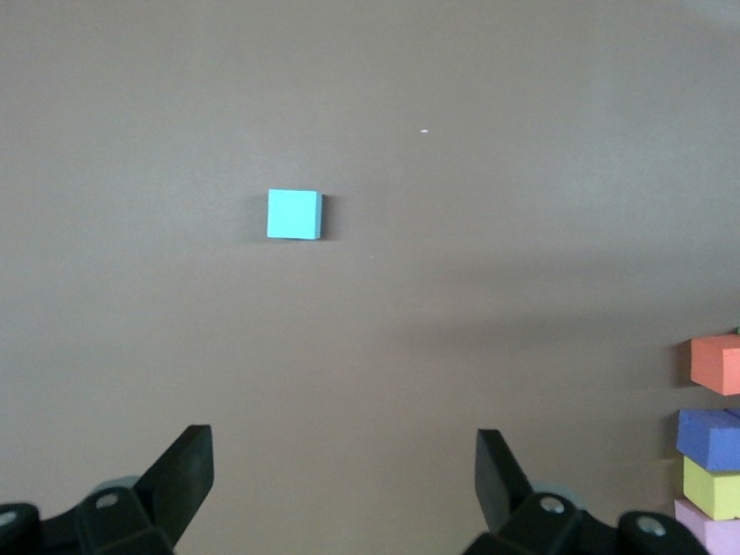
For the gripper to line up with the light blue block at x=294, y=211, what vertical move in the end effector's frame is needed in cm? 11.5 cm up
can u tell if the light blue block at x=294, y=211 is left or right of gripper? Left
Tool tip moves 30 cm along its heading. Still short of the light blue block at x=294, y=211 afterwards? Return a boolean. True
